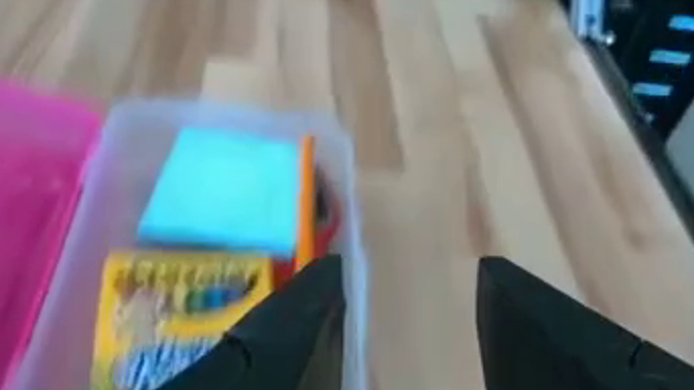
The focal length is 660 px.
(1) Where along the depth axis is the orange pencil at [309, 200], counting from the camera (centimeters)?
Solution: Roughly 33.4 centimeters.
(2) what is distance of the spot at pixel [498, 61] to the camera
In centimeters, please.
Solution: It's 51.2 centimeters away.
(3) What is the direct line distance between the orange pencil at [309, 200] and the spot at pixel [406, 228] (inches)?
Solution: That's roughly 2.6 inches.
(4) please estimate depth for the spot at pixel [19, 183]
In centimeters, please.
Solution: I'd estimate 34.1 centimeters.
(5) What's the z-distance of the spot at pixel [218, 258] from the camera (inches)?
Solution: Somewhere near 11.8 inches.
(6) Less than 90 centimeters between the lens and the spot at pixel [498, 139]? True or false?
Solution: true
